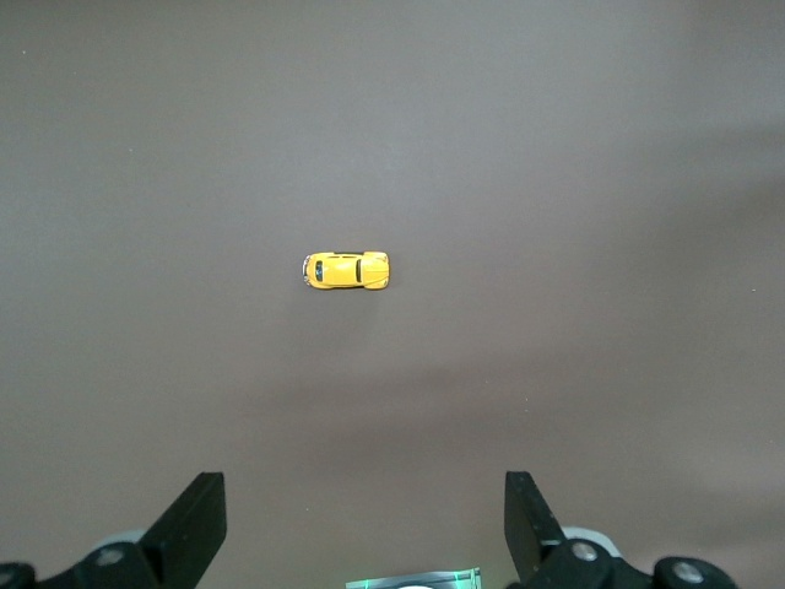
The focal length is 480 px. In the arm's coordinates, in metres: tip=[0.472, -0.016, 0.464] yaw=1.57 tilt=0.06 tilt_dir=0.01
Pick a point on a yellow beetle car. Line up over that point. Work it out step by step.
Yellow beetle car: pixel (325, 269)
Going straight down, the gripper lands at: (388, 293)
Offset right in the image ≈ -0.078 m
Offset up in the image ≈ 0.036 m
Image right, in the arm's axes = (cos(yaw), sin(yaw)) = (cos(1.57), sin(1.57)) = (0.001, 1.000)
Image up, in the arm's axes = (-sin(yaw), cos(yaw)) = (-1.000, 0.001)
Move = offset right × image right + offset up × image up = -0.078 × (0.001, 1.000) + 0.036 × (-1.000, 0.001) = (-0.036, -0.078) m
Goal = tip + move = (0.472, -0.016) + (-0.036, -0.078) = (0.436, -0.094) m
Length of the move = √((-0.036)² + (-0.078)²) = 0.086 m
Already lined up (within 0.02 m)? 0.086 ≥ 0.02, so no
